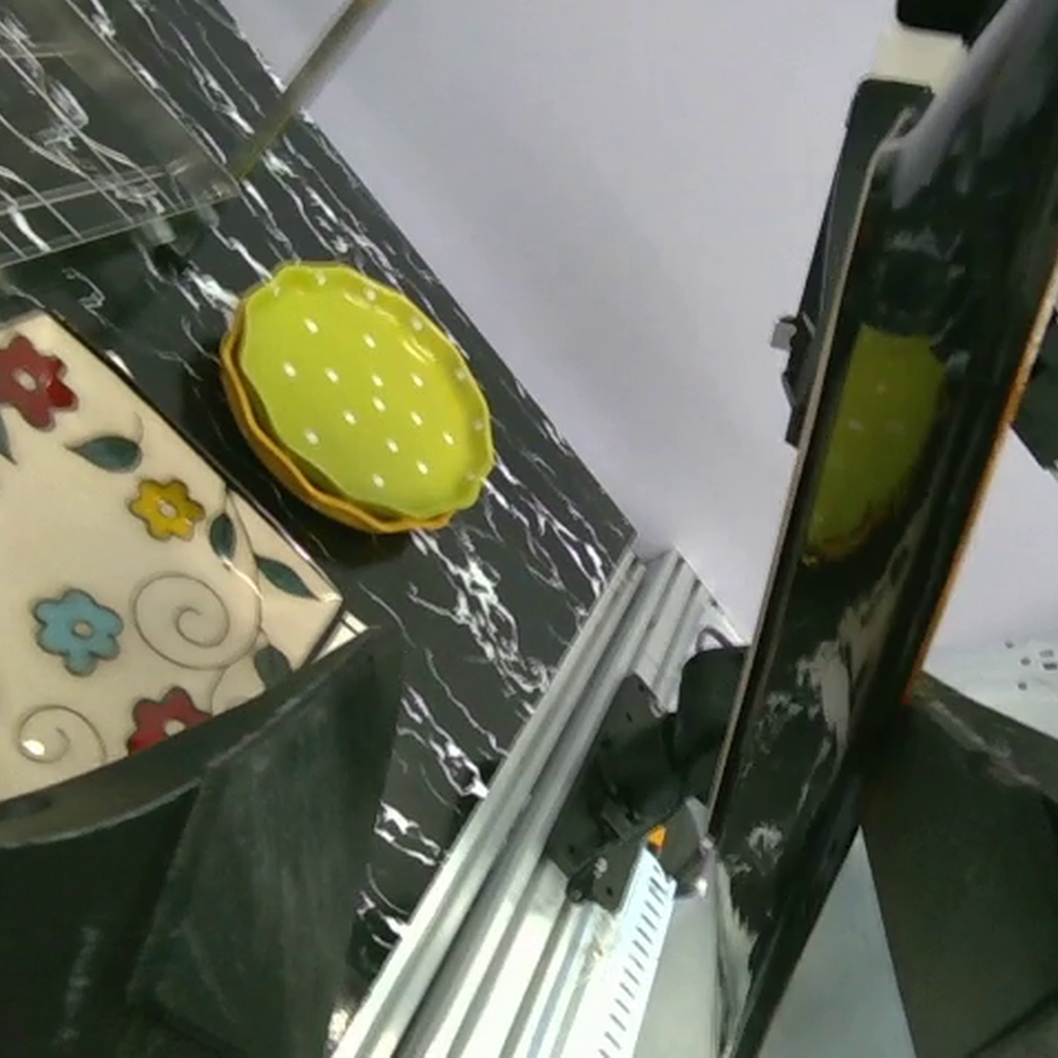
To lose sight of the flower-patterned plate located at [113, 598] as quickly as possible by panning, which way should the camera go, right or left?
[A] right
[B] left
Answer: A
Pushing the lime-green plate located at [366, 392] from its right side in the image, would it travel toward the edge or the middle of the photo?
[A] the middle
[B] the edge
Answer: B
